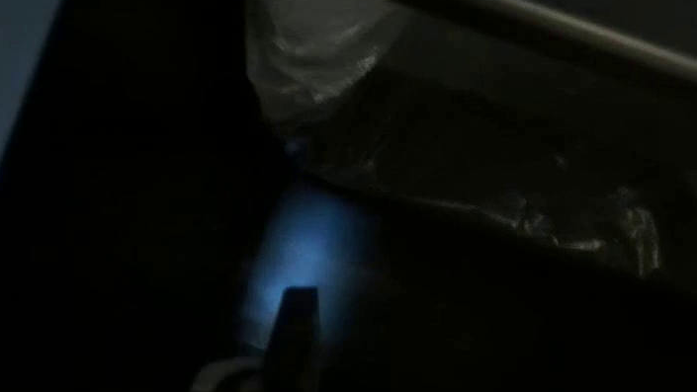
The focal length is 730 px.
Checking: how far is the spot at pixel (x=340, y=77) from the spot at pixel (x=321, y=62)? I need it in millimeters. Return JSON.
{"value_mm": 19}
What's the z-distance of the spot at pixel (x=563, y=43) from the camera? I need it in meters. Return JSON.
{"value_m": 0.154}
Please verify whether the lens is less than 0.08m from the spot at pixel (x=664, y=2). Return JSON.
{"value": false}
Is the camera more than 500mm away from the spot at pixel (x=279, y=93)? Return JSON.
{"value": false}
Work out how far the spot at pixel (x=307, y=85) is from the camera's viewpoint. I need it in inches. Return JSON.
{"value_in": 12.4}
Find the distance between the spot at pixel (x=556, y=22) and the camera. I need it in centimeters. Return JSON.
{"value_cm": 15.0}
